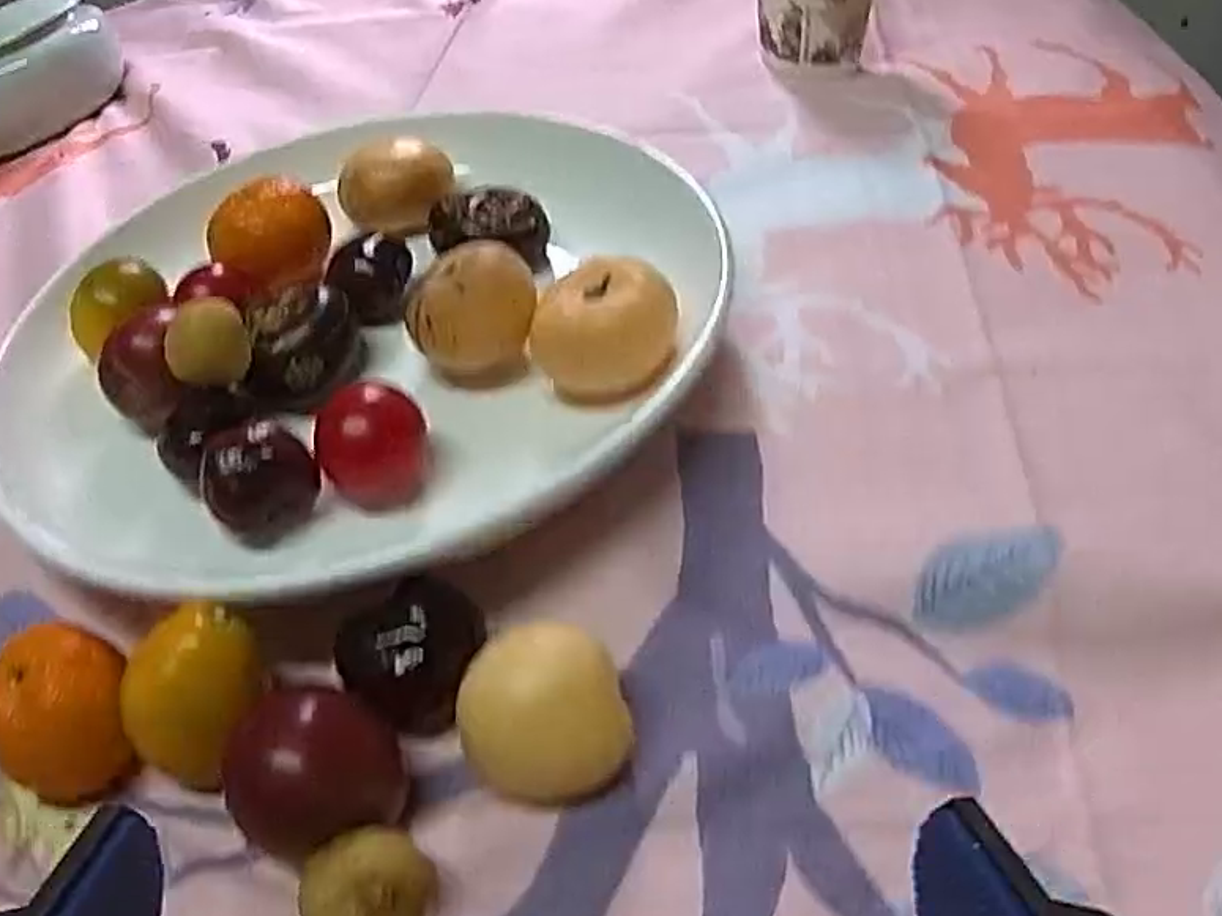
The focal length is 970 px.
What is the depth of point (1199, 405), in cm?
24.9
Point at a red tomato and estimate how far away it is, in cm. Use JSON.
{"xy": [368, 435], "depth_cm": 25.5}
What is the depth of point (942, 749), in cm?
20.4
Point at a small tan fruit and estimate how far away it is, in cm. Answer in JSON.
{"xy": [473, 308], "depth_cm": 27.7}
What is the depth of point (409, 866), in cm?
18.5
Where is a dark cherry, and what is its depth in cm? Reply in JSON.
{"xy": [402, 656], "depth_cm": 21.7}
